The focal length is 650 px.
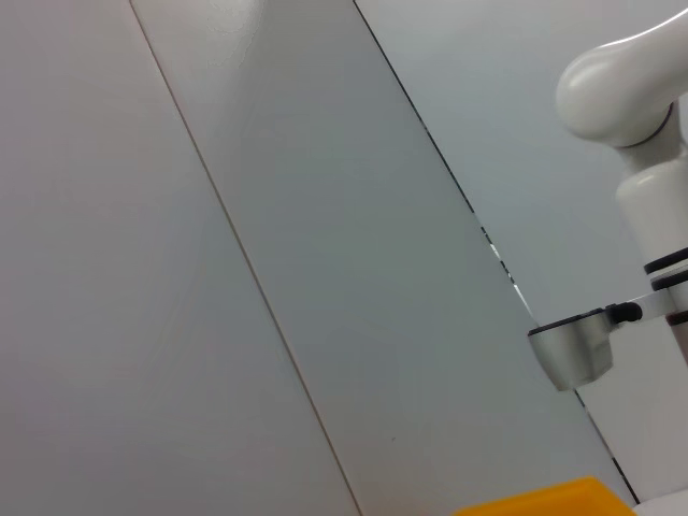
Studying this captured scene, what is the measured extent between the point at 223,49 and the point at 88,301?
40.8cm

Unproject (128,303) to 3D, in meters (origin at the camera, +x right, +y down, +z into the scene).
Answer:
(-0.191, 0.039, 0.605)

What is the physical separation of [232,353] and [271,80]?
401 mm

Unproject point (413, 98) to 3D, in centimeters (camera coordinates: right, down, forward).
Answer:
(12.0, -25.4, 102.3)

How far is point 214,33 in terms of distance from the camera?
2.786ft

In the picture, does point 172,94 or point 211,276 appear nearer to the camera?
point 211,276

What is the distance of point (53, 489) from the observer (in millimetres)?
500

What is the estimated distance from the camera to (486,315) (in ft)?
2.882

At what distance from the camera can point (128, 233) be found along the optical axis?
2.102ft

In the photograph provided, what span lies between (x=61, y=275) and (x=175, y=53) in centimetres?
34.0

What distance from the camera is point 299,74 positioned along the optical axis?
35.71 inches

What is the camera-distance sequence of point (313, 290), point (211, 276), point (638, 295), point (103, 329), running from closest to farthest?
point (103, 329) < point (211, 276) < point (313, 290) < point (638, 295)

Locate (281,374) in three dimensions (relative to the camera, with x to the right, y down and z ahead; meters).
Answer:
(-0.056, 0.114, 0.658)

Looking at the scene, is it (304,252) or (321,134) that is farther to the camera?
(321,134)

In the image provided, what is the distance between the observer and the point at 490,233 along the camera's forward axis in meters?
0.958

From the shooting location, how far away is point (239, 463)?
0.589 m

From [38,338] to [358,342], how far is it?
330mm

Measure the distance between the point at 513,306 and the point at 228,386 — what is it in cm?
46.5

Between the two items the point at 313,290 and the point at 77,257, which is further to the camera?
the point at 313,290

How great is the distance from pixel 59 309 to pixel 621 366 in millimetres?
677

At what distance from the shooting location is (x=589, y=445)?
867 mm

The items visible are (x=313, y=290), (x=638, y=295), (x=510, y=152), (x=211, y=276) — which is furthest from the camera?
(x=510, y=152)

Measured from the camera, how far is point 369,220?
0.842 m
